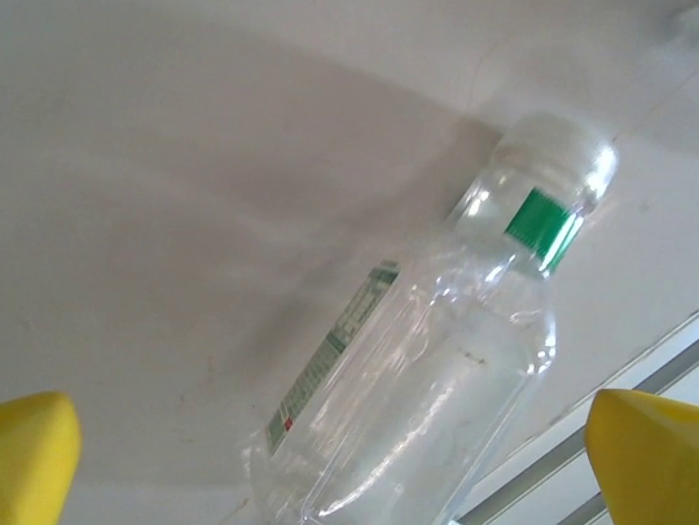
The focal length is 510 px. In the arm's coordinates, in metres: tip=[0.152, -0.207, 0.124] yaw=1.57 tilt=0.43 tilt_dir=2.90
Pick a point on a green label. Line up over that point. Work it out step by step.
Green label: at (369, 294)
Where the gripper would land: (300, 308)
Offset right in the image ≈ 0.022 m
Offset up in the image ≈ 0.009 m
Image right, in the arm's axes = (cos(yaw), sin(yaw)) = (cos(1.57), sin(1.57)) = (0.001, 1.000)
Image up, in the arm's axes = (-sin(yaw), cos(yaw)) = (-1.000, 0.001)
Move = offset right × image right + offset up × image up = 0.022 × (0.001, 1.000) + 0.009 × (-1.000, 0.001) = (-0.009, 0.022) m
New position = tip + move = (0.152, -0.207) + (-0.009, 0.022) = (0.143, -0.185) m
Distance to move = √((-0.009)² + 0.022²) = 0.024 m
Lined up before the move (within 0.02 m)? 0.024 ≥ 0.02, so no
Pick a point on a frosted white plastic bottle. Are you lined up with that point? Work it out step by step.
Frosted white plastic bottle: at (369, 453)
Where the gripper would land: (300, 308)
Offset right in the image ≈ 0.020 m
Offset up in the image ≈ -0.041 m
Image right, in the arm's axes = (cos(yaw), sin(yaw)) = (cos(1.57), sin(1.57)) = (0.001, 1.000)
Image up, in the arm's axes = (-sin(yaw), cos(yaw)) = (-1.000, 0.001)
Move = offset right × image right + offset up × image up = 0.020 × (0.001, 1.000) + (-0.041) × (-1.000, 0.001) = (0.041, 0.020) m
New position = tip + move = (0.152, -0.207) + (0.041, 0.020) = (0.193, -0.187) m
Distance to move = √(0.041² + 0.020²) = 0.046 m
Lined up (within 0.02 m)? 0.046 ≥ 0.02, so no
